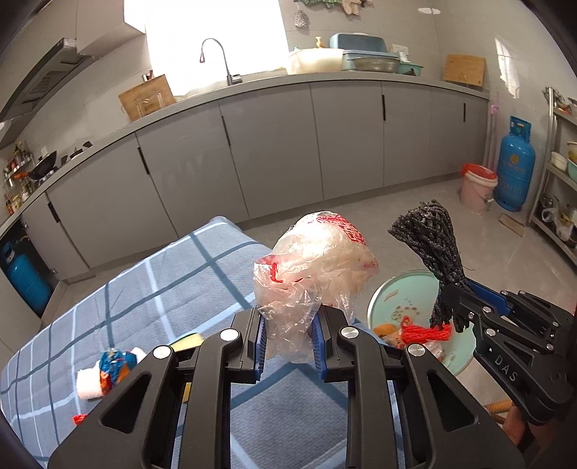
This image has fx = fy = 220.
shallower of the spot at x=269, y=365 and the spot at x=414, y=84:
the spot at x=269, y=365
the spot at x=246, y=61 depth estimate:
1129 mm
distance from camera to the spot at x=271, y=151:
1017 mm
